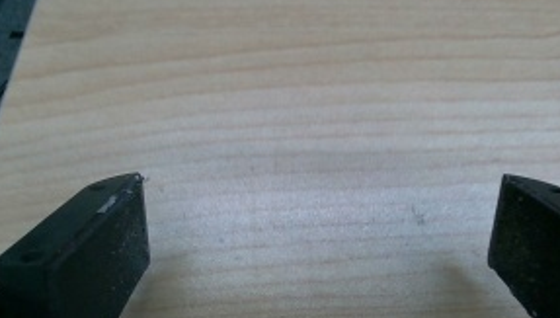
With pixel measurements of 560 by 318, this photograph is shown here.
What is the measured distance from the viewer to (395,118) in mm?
127

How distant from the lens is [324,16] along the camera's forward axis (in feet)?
0.48

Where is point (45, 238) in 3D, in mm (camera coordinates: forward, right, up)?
(65, -37, -13)

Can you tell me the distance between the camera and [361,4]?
0.496 ft

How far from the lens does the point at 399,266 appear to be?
0.10 meters

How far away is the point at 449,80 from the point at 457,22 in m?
0.03

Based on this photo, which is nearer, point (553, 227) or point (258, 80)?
point (553, 227)

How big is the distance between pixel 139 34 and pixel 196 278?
85mm

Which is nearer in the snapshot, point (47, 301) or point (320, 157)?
point (47, 301)

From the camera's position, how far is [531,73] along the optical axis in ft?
0.45

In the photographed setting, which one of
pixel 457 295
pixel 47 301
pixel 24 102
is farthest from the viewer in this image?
pixel 24 102

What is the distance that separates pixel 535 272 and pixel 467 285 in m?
0.03

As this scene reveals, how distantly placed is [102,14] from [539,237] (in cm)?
14.4

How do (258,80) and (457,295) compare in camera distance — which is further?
(258,80)

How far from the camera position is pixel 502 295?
0.10m

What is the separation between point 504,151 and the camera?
4.81 inches

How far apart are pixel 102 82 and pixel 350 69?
78 millimetres

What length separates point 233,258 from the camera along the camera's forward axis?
0.347 ft

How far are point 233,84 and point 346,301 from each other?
7.2 cm

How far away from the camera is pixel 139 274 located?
94 mm

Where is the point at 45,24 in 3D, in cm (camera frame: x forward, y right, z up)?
(14.3, -8.0, 4.6)

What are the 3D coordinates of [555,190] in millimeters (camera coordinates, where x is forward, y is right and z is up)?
(80, 52, -6)

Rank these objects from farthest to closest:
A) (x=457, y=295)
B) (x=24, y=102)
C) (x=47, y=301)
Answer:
1. (x=24, y=102)
2. (x=457, y=295)
3. (x=47, y=301)
